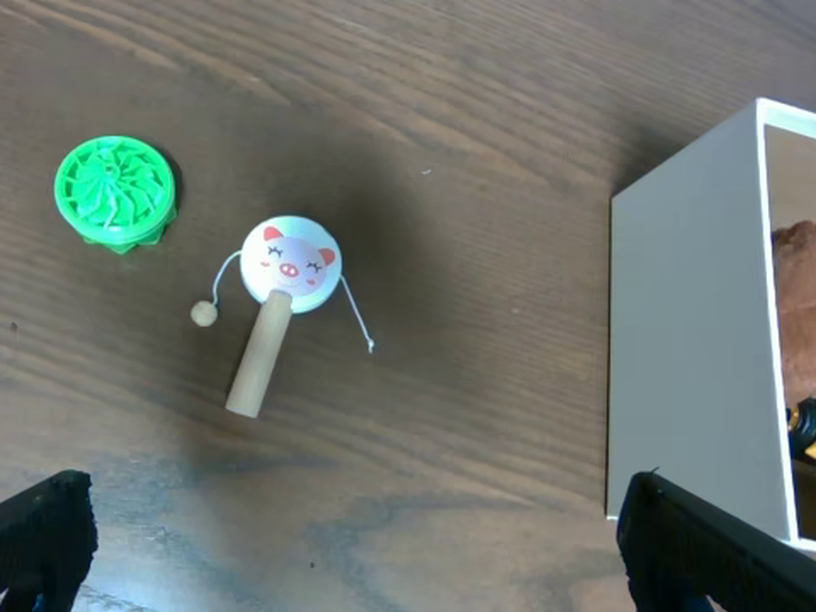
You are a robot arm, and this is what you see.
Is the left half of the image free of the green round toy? No
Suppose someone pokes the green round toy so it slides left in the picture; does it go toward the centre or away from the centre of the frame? Away from the centre
